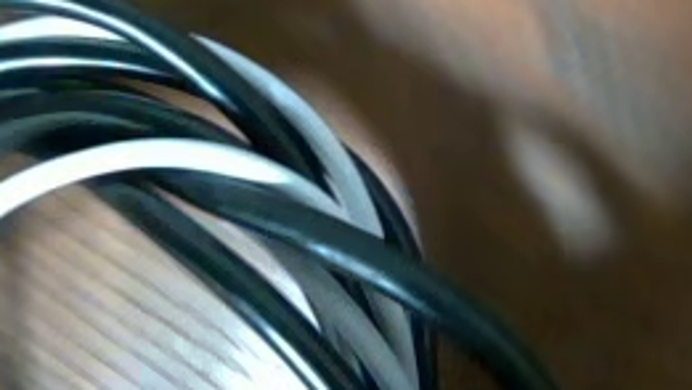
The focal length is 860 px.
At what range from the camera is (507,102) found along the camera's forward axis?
0.104m

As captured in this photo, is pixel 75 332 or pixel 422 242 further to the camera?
pixel 75 332

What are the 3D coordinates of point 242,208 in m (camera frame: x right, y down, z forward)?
(-0.011, 0.001, 0.094)

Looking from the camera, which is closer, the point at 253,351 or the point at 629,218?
the point at 629,218

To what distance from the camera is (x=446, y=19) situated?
0.346 feet

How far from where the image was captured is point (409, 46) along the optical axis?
0.353ft

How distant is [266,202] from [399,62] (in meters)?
0.027

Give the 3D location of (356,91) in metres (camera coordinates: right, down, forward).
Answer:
(0.002, -0.013, 0.111)

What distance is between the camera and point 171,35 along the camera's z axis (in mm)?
103

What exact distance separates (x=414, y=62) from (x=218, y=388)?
0.054 m

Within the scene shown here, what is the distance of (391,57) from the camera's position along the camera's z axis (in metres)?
0.109

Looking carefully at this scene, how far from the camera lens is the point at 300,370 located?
9.4 cm

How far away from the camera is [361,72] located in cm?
11.0

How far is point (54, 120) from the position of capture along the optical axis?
0.364 feet

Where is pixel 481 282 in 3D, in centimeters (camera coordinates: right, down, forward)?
(1.7, 1.1, 10.7)

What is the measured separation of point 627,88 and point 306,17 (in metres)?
0.042

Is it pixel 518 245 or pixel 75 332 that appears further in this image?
pixel 75 332

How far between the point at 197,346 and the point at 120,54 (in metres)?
0.043

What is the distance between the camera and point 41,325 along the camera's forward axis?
0.440 ft

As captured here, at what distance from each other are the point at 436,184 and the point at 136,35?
0.041 m
